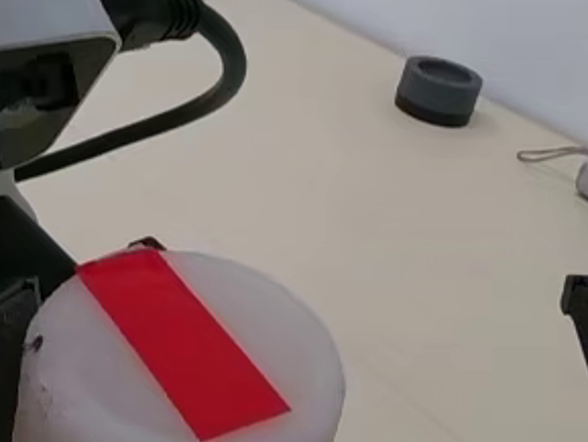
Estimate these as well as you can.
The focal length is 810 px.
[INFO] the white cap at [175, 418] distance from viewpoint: 0.090 m
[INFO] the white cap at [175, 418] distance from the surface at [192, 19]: 0.096 m
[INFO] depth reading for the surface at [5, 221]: 0.155 m
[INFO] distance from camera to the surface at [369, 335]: 0.398 m
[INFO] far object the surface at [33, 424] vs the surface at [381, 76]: The surface at [381, 76]
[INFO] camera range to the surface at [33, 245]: 0.153 m
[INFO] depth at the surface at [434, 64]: 0.712 m
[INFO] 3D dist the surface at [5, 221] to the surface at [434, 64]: 0.600 m
